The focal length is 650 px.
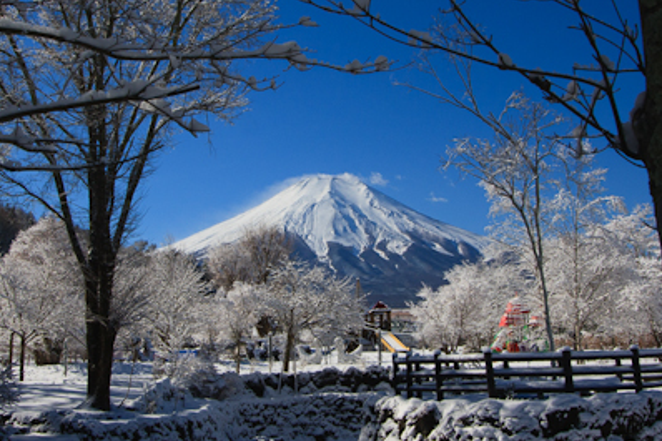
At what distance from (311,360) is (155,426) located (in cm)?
2993

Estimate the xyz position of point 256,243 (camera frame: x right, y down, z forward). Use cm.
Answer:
(-646, 194, 5638)

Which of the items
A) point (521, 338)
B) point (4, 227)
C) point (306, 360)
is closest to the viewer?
point (521, 338)

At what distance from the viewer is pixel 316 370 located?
22734mm

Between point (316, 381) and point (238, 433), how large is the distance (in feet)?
16.3

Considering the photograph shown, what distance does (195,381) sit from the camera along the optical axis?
1955 cm

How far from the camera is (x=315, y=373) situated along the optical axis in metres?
22.3

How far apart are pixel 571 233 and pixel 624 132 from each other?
92.7 feet

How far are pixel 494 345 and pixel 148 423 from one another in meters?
29.8

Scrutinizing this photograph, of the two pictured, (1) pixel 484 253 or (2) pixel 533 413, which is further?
(1) pixel 484 253

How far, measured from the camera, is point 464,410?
30.5ft

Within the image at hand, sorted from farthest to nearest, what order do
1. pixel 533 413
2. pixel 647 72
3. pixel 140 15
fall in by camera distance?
pixel 533 413
pixel 140 15
pixel 647 72

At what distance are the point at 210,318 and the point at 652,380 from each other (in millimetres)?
28675

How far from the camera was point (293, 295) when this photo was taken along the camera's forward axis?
34.7 meters

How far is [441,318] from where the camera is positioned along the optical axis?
44504mm

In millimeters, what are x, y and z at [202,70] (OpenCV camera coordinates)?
(-806, -937, 3989)

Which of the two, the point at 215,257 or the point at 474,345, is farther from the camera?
the point at 215,257

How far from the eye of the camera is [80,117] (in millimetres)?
8030

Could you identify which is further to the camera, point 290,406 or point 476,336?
point 476,336

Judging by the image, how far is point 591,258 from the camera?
29445 mm

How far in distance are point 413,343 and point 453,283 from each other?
25.4 ft

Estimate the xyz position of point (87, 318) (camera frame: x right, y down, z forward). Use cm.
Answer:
(-485, 193, 1295)

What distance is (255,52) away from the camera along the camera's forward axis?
3.79 m
